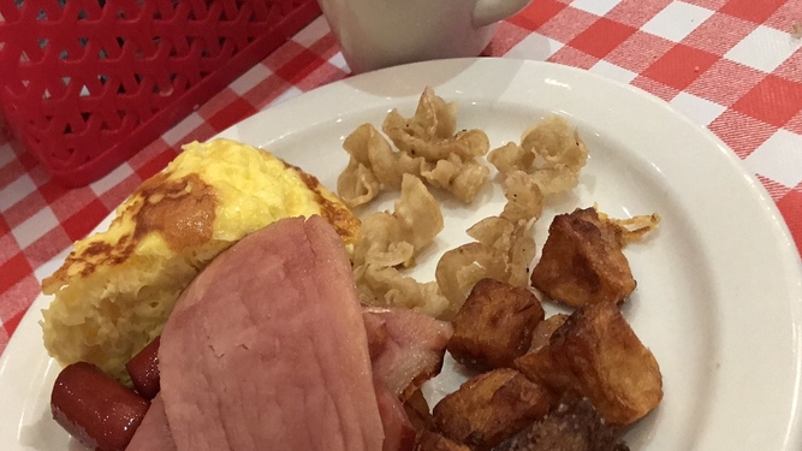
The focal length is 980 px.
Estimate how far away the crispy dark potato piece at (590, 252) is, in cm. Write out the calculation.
Opposite edges: (531, 281), (635, 282)
Physical size ≈ 3.4 cm
Size in pixels = √((635 − 531)² + (282 − 281)²) = 104 px
Depth = focal length × physical size / size in pixels = 980 × 3.4 / 104 = 32.0 cm
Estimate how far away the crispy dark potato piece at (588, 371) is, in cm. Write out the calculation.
Opposite edges: (558, 326), (637, 421)
Physical size ≈ 3.5 cm
Size in pixels = √((637 − 558)² + (421 − 326)²) = 124 px
Depth = focal length × physical size / size in pixels = 980 × 3.5 / 124 = 27.7 cm
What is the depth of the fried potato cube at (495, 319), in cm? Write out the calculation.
Opposite edges: (518, 286), (477, 370)
Physical size ≈ 2.9 cm
Size in pixels = √((518 − 477)² + (370 − 286)²) = 93 px
Depth = focal length × physical size / size in pixels = 980 × 2.9 / 93 = 30.6 cm
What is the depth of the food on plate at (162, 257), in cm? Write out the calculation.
Opposite edges: (44, 347), (321, 183)
Physical size ≈ 11.6 cm
Size in pixels = √((321 − 44)² + (347 − 183)²) = 322 px
Depth = focal length × physical size / size in pixels = 980 × 11.6 / 322 = 35.3 cm
